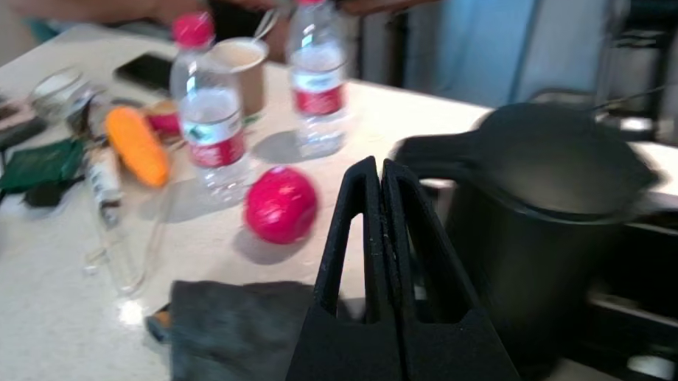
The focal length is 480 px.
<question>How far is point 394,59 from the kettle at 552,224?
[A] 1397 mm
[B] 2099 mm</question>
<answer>[A] 1397 mm</answer>
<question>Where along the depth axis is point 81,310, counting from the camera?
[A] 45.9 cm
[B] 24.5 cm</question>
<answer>[A] 45.9 cm</answer>
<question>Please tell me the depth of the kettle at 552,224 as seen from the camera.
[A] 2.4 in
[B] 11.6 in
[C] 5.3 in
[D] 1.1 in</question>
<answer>[B] 11.6 in</answer>
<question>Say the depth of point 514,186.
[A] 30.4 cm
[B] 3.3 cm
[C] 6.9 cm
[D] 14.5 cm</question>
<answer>[A] 30.4 cm</answer>
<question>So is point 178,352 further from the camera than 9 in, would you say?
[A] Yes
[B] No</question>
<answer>[A] Yes</answer>
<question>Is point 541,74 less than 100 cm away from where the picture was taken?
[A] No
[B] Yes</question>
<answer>[A] No</answer>
